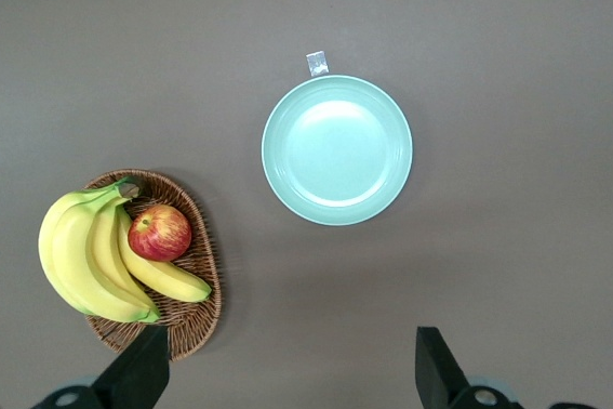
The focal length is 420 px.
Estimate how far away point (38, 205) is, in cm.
61.2
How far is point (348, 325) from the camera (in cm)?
59.8
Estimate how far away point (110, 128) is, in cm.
59.2
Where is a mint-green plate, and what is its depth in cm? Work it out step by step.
Position in the image: (336, 142)
Endpoints: (262, 149), (412, 149)
Apparent span = 412 − 262 = 150 px
Real span ≈ 19.7 cm
Depth = focal length × real span ÷ apparent span = 420 × 19.7 ÷ 150 = 55.2 cm
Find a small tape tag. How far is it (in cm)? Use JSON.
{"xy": [318, 64], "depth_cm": 56.2}
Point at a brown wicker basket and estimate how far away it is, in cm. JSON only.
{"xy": [190, 322], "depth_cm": 60.4}
